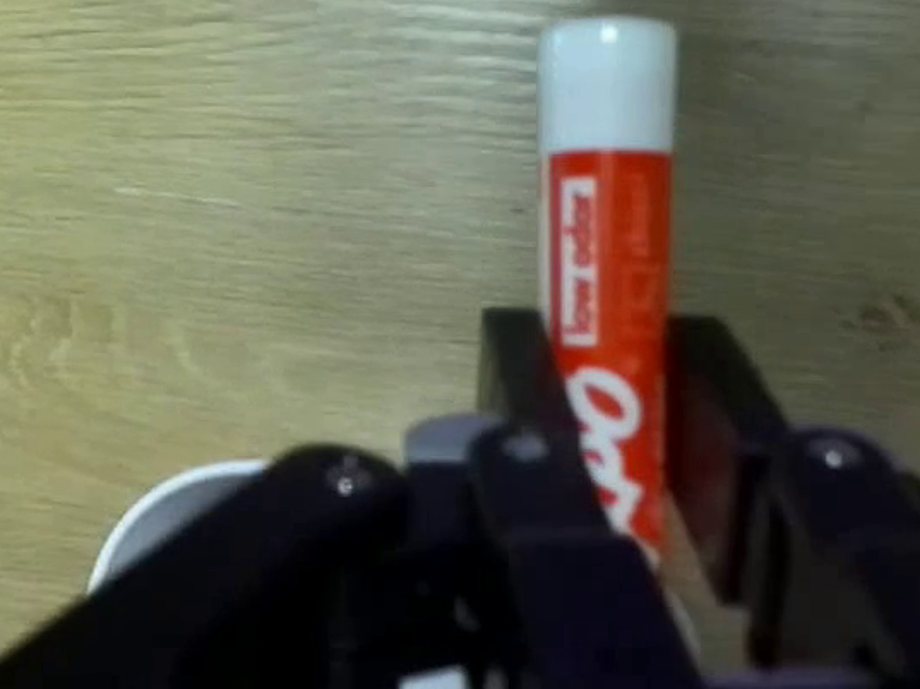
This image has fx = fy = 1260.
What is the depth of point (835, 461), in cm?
12.7
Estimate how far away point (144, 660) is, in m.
0.099
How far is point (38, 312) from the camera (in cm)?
42.7
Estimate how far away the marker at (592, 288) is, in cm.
16.9
